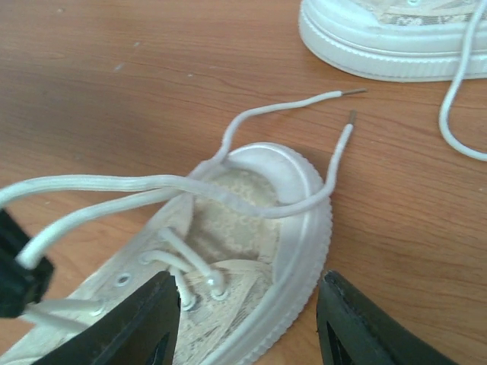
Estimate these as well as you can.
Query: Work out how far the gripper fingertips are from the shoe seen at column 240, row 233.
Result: 0.077 meters in a straight line.
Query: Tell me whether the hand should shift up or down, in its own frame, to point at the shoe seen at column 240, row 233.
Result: Move down.
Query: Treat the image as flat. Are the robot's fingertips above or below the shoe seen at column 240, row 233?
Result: The robot's fingertips appear below the shoe seen at column 240, row 233 in the image.
